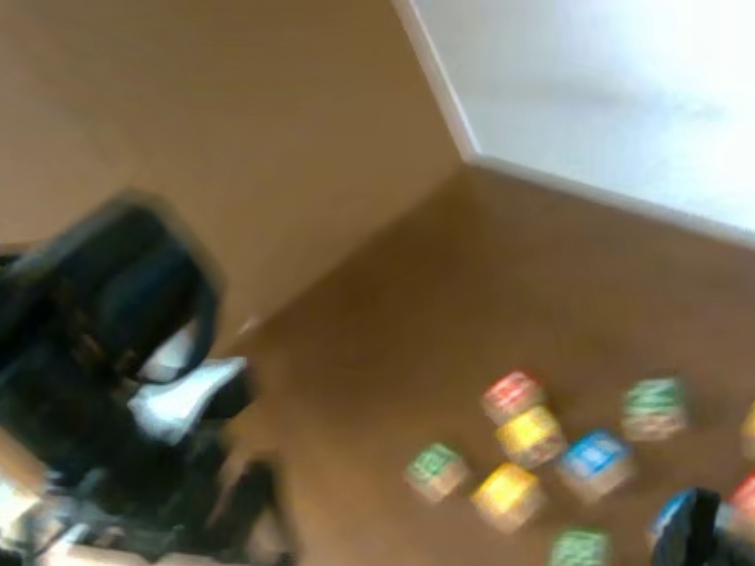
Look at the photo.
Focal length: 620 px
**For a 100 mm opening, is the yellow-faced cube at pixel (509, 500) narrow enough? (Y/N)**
Y

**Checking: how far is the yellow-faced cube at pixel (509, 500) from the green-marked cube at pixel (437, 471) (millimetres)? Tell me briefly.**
The yellow-faced cube at pixel (509, 500) and the green-marked cube at pixel (437, 471) are 67 mm apart.

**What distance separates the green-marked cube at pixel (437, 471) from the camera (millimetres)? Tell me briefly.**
In camera coordinates, the green-marked cube at pixel (437, 471) has a depth of 543 mm.

